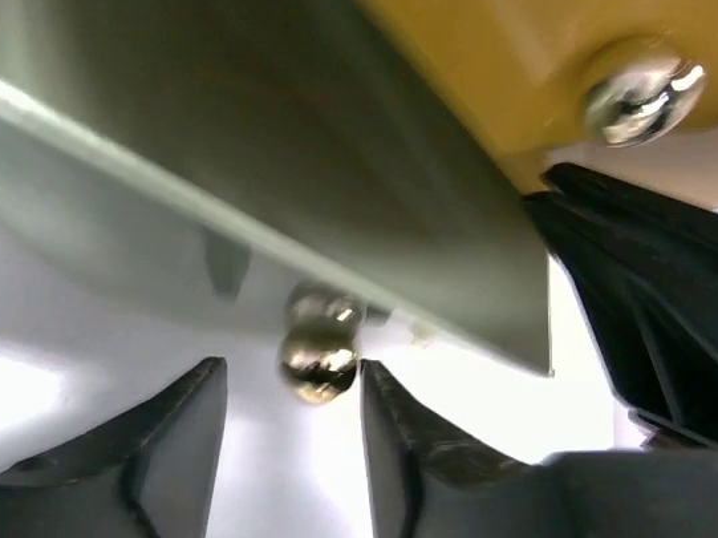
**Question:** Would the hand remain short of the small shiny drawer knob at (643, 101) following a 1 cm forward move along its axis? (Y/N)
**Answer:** Y

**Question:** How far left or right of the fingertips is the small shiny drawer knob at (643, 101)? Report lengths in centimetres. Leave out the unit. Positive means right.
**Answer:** 7.5

